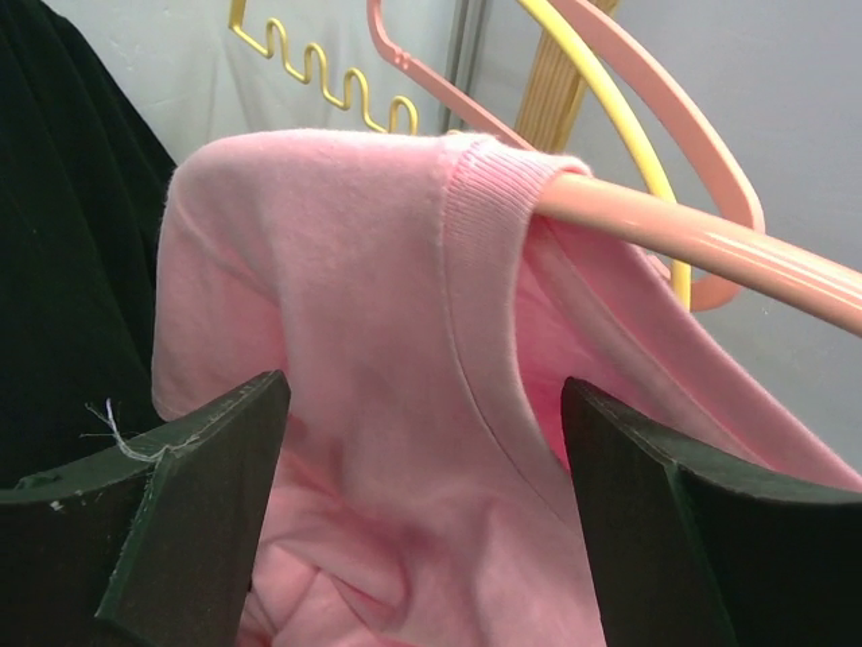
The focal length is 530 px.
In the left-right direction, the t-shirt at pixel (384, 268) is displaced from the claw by 0.9 cm left.
